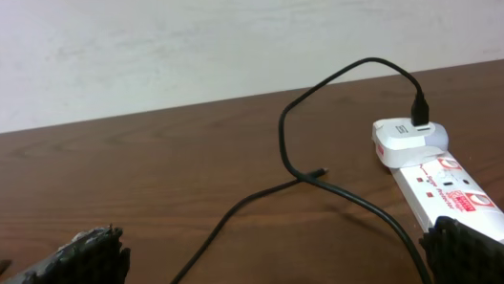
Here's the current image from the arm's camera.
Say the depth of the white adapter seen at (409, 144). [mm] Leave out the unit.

315

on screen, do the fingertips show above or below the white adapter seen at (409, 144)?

below

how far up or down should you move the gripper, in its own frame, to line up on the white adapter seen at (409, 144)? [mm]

down by 65

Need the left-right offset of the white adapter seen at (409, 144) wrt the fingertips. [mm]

right by 145

